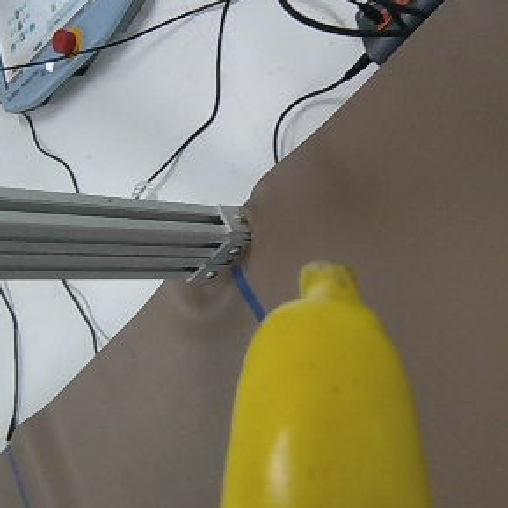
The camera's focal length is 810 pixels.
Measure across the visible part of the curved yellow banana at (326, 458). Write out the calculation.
Actual size ≈ 3.3 cm
Opposite edges: (227, 458), (422, 458)
Apparent size = 422 - 227 = 195 px
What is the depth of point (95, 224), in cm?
52.8
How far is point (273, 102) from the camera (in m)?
0.778
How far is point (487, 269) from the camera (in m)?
0.504
